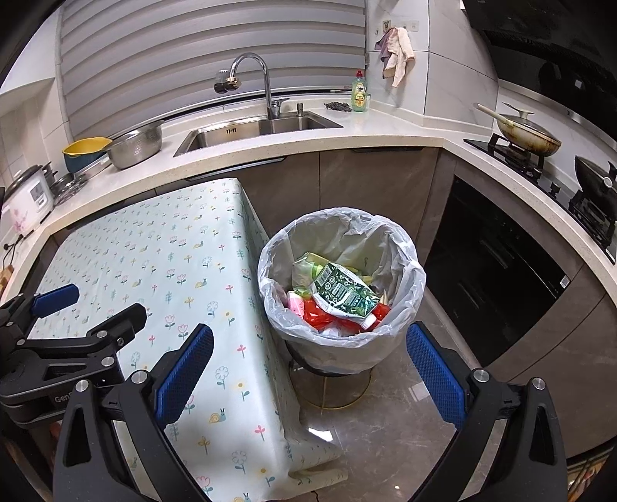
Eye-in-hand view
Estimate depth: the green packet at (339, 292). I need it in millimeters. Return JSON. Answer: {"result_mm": 398}
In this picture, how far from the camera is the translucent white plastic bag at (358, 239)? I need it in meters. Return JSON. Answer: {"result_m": 0.446}
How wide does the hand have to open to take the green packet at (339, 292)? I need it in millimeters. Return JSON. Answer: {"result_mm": 104}
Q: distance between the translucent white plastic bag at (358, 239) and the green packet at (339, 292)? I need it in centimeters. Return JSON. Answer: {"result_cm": 11.2}
